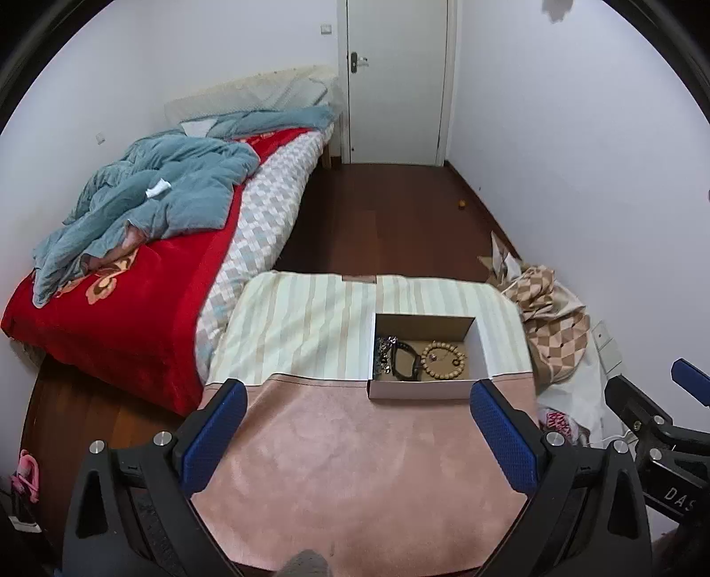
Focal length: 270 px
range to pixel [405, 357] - 46.3 cm
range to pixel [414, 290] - 56.8 cm
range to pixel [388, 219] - 160.3 cm
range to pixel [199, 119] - 167.1 cm
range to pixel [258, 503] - 29.4 cm
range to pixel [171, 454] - 5.9 cm
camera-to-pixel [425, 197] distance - 180.3 cm
